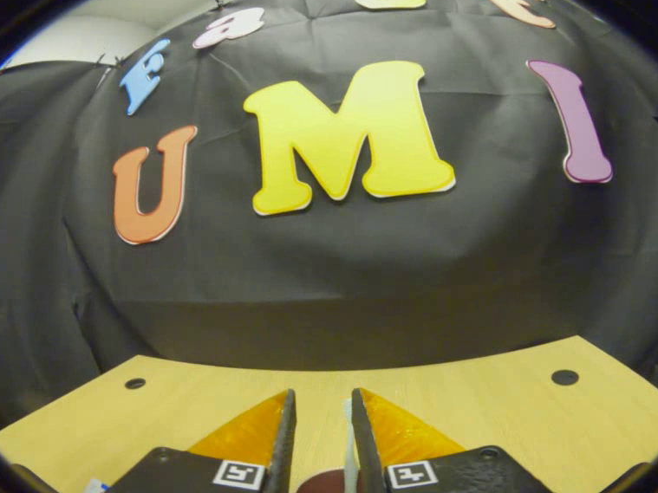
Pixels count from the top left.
### Estimate the distance that separates the surface at (186,282) and the surface at (395,120).
52.6 cm

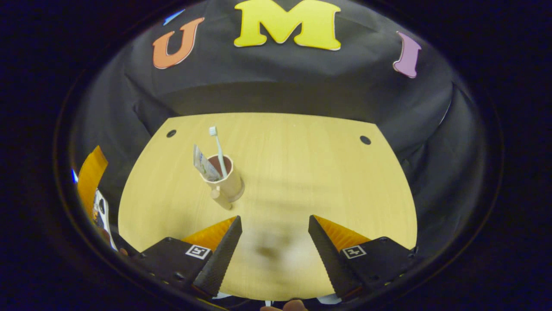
### Estimate the distance that separates the cup at (226,180) and the wooden desk at (302,172).
21.6 cm

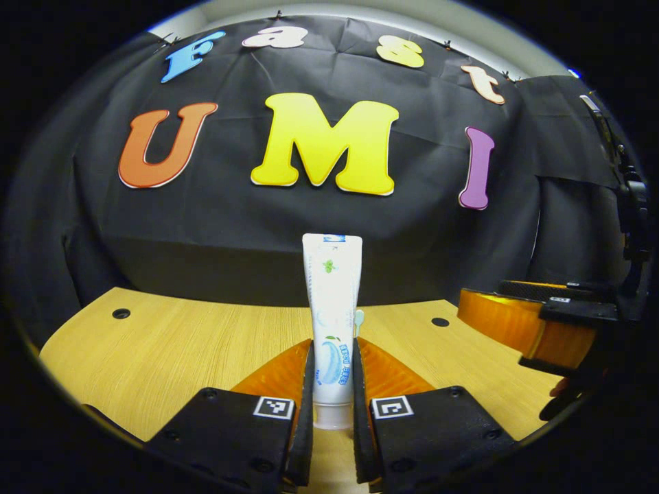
### Estimate the distance that separates the wooden desktop at (188,343) and the white toothpaste tube at (331,302).
39.8 cm

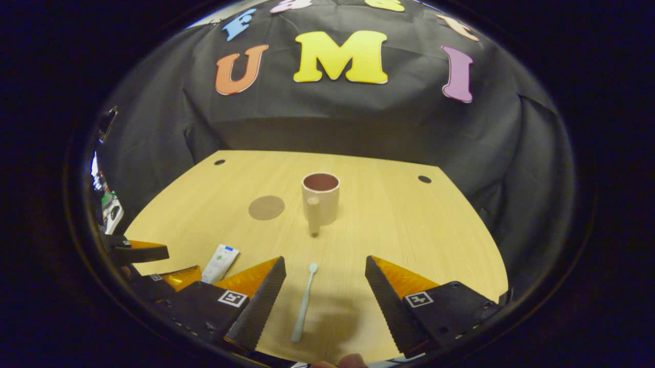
### Estimate the distance that separates the surface at (239,179) and the toothbrush at (303,303).
46.6 cm

